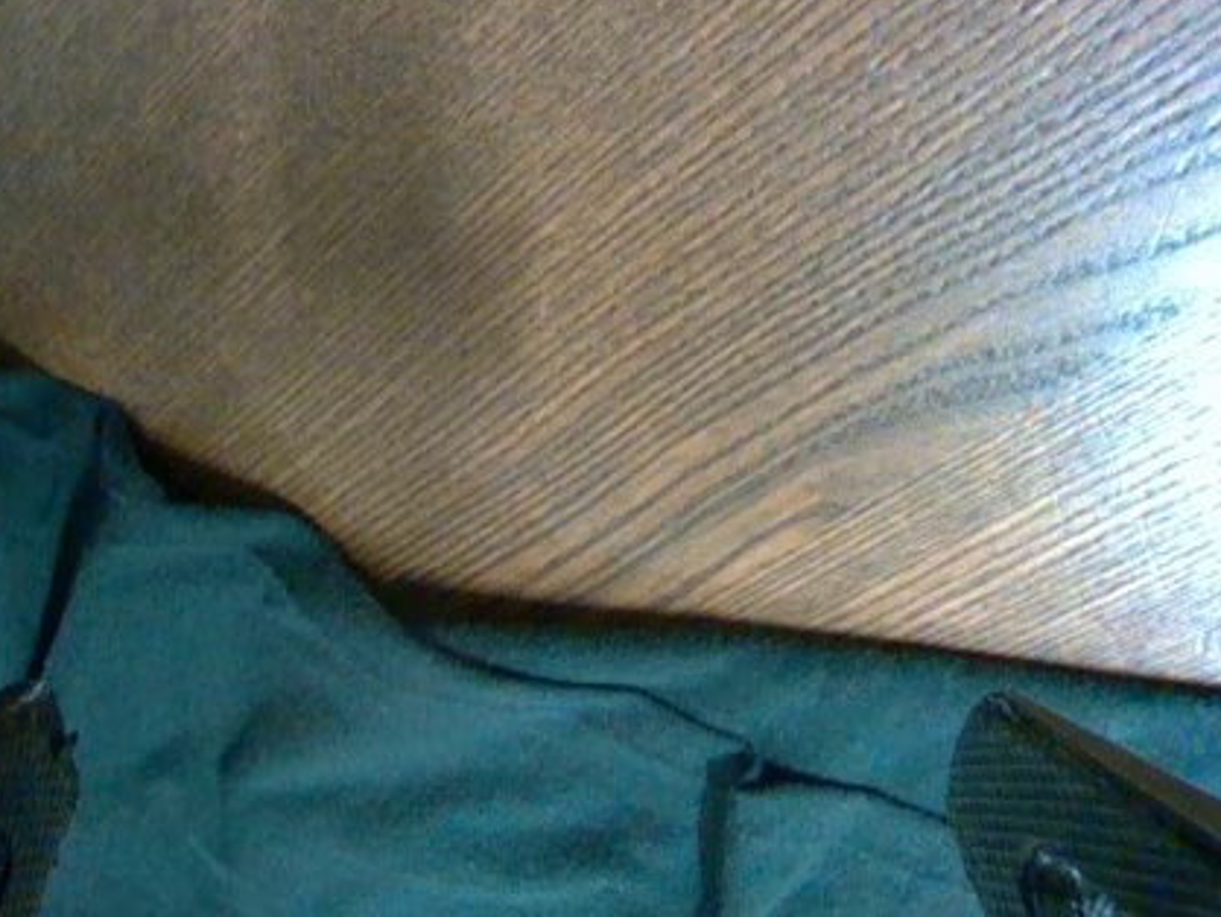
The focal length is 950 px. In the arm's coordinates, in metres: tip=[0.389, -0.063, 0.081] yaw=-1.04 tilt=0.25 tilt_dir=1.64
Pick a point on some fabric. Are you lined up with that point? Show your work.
Fabric: at (354, 760)
Going straight down, the gripper lands at: (620, 427)
Gap right in the picture ≈ -0.057 m
Gap up in the picture ≈ -0.085 m
Picture right, in the arm's axes = (cos(yaw), sin(yaw)) = (cos(-1.04), sin(-1.04)) = (0.506, -0.862)
Picture up, in the arm's axes = (-sin(yaw), cos(yaw)) = (0.862, 0.506)
Move = gap right · picture right + gap up · picture up = -0.057 · (0.506, -0.862) + (-0.085) · (0.862, 0.506) = (-0.102, 0.006) m
New position = tip + move = (0.389, -0.063) + (-0.102, 0.006) = (0.287, -0.057) m
Distance to move = √((-0.102)² + 0.006²) = 0.102 m
Lined up (within 0.02 m)? 0.102 ≥ 0.02, so no
